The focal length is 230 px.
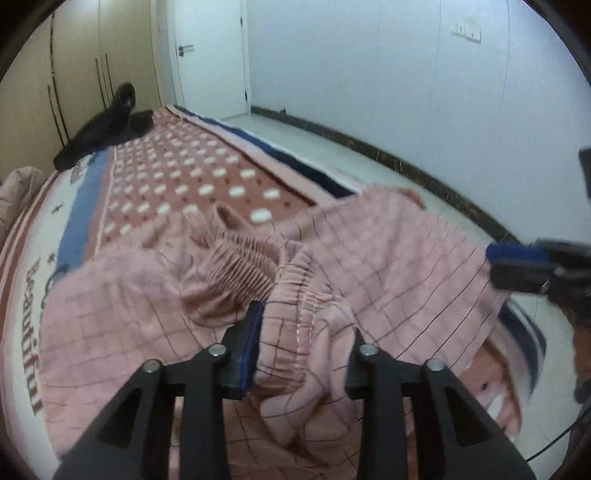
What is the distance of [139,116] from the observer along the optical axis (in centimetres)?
49.9

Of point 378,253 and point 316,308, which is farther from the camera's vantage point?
point 378,253

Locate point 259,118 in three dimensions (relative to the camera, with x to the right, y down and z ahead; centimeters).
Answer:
(-38.2, -145.1, 220.8)

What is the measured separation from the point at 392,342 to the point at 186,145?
48.6 centimetres

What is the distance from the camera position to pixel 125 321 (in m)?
0.11

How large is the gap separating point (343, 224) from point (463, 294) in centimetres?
11.9

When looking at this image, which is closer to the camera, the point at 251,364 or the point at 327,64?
the point at 251,364

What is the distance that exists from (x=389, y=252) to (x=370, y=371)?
4.63 inches

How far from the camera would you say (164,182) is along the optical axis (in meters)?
0.30

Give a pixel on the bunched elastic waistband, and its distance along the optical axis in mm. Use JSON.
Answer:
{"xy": [284, 332], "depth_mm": 89}

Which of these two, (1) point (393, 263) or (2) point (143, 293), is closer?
(2) point (143, 293)

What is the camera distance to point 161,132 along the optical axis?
20.18 inches

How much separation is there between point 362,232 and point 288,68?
2.14 m

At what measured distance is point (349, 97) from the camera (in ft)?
4.38

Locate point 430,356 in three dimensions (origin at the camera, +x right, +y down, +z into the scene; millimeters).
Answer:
(81, 63, 105)

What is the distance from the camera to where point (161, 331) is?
0.366 ft

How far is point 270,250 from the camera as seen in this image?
5.38 inches

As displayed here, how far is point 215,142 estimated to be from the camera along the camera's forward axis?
1.294 ft
